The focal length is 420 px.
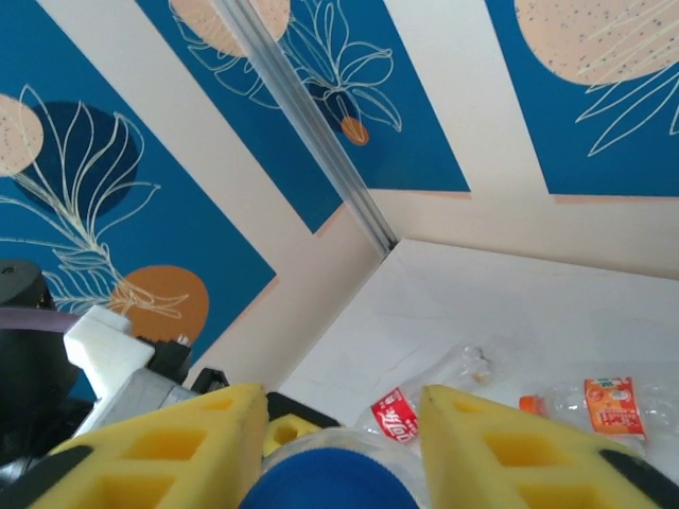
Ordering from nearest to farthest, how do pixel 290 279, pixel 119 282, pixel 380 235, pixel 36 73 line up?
pixel 36 73, pixel 119 282, pixel 290 279, pixel 380 235

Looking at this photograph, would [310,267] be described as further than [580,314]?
Yes

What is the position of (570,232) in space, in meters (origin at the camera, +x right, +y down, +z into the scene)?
(0.326, -0.030, 0.580)

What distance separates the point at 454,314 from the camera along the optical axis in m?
0.662

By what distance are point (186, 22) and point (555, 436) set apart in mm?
732

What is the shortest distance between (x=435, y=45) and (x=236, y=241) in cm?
44.2

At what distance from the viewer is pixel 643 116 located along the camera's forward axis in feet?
1.335

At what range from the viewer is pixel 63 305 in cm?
59.0

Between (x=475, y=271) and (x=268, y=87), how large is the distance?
47.7 cm

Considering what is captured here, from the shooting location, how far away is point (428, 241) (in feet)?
2.750

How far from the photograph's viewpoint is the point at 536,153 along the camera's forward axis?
52.1 centimetres

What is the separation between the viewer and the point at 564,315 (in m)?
0.557

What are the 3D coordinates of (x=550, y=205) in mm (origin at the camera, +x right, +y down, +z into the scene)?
(291, -67, 567)

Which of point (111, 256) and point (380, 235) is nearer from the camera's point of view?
point (111, 256)

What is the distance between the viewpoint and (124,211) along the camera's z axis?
0.620 m

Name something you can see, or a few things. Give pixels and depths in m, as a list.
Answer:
- blue cap [329,483]: 0.066 m

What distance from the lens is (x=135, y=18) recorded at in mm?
590

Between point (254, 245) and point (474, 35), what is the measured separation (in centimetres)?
48.1
